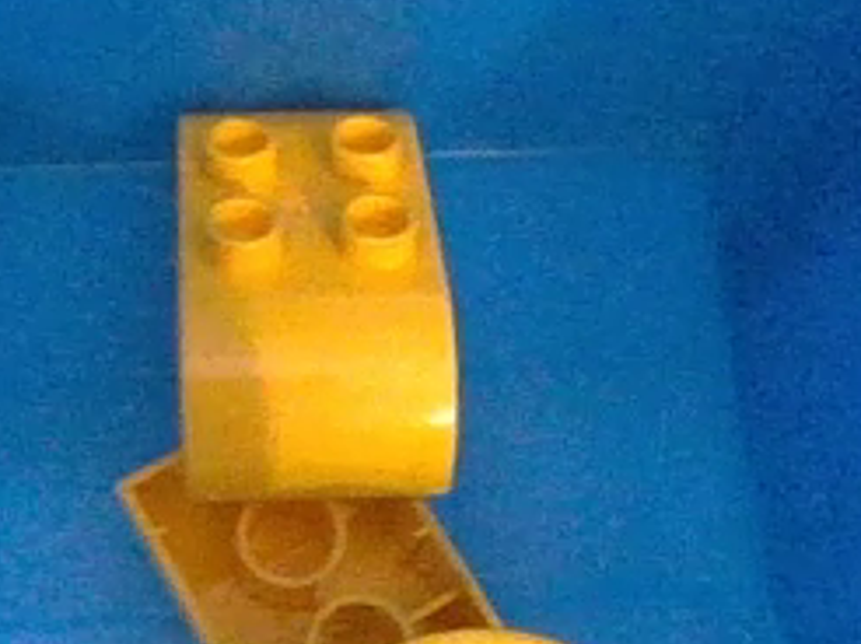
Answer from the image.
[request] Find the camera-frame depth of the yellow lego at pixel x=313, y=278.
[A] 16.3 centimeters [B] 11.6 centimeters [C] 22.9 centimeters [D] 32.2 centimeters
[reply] A
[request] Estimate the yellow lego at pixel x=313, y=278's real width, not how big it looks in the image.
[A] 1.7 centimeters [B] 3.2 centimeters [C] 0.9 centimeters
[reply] B
